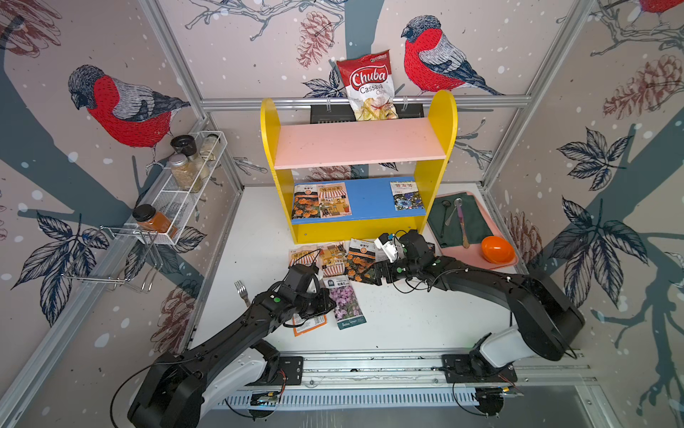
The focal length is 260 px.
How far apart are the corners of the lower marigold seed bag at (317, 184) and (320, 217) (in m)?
0.161
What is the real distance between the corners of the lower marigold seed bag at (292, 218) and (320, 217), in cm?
10.1
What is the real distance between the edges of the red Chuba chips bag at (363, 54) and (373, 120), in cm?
21.0
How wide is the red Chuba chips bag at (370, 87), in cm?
16.6
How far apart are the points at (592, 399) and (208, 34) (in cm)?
152.5
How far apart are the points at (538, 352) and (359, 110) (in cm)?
79.2
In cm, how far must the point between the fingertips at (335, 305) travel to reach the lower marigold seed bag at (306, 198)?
40.2
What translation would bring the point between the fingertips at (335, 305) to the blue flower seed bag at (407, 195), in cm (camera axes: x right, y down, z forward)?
26.5, -35.2, 17.9
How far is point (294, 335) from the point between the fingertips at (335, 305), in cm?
16.0
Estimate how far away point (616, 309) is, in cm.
67.0
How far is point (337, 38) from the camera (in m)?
0.827
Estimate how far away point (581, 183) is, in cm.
76.3
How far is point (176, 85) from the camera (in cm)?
86.1
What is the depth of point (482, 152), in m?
1.184
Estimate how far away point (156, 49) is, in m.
0.762
